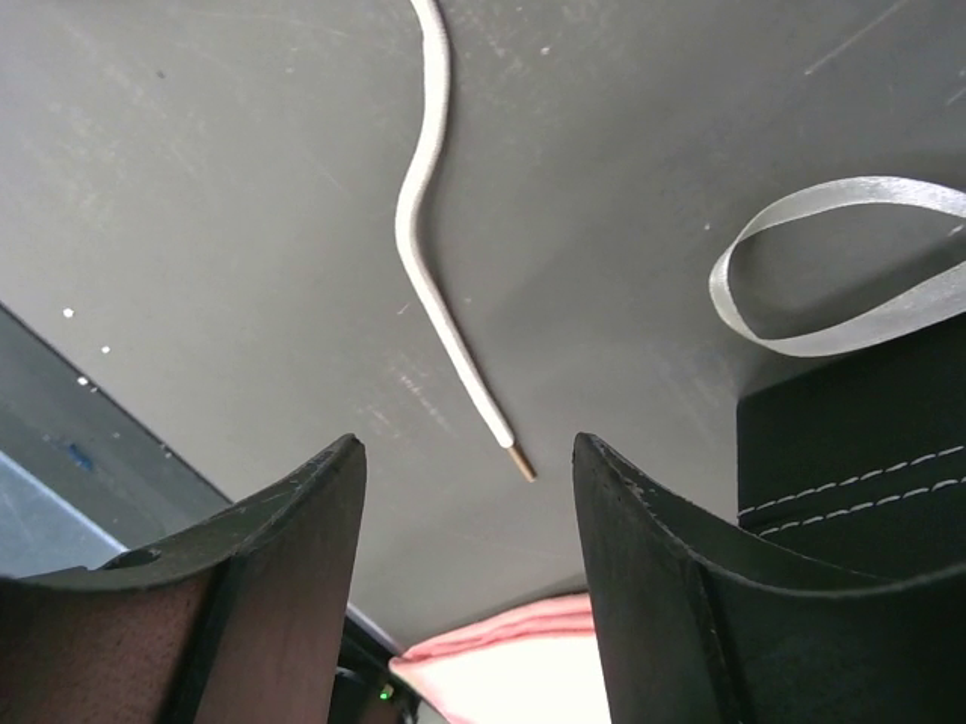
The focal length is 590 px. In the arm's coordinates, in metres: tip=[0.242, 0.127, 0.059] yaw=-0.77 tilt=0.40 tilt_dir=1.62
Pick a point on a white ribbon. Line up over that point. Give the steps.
White ribbon: pixel (933, 300)
Where the gripper would land: (516, 346)
Offset right in the image ≈ 0.101 m
Offset up in the image ≈ 0.038 m
Image right, in the arm's axes = (cos(yaw), sin(yaw)) = (cos(-0.77), sin(-0.77)) = (0.718, -0.696)
Image up, in the arm's axes = (-sin(yaw), cos(yaw)) = (0.696, 0.718)
Move = offset right × image right + offset up × image up = 0.101 × (0.718, -0.696) + 0.038 × (0.696, 0.718) = (0.099, -0.043) m
New position = tip + move = (0.242, 0.127) + (0.099, -0.043) = (0.341, 0.084) m
Length of the move = √(0.099² + (-0.043)²) = 0.108 m
Lined up before the move (within 0.02 m)? 0.108 ≥ 0.02, so no
